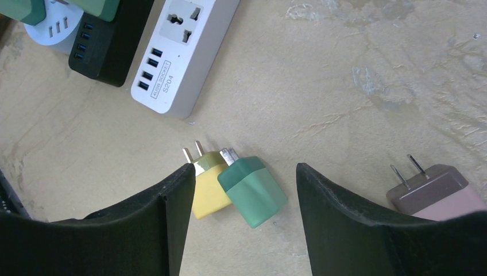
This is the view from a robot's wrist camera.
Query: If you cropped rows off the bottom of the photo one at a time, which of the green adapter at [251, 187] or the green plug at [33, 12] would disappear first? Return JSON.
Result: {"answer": "the green adapter"}
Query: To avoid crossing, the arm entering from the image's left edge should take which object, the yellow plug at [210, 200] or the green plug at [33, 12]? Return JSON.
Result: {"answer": "the green plug"}
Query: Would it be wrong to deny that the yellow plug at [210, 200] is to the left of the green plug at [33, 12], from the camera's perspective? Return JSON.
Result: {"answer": "no"}
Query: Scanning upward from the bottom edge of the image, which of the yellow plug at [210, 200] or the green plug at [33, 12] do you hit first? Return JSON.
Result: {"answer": "the yellow plug"}
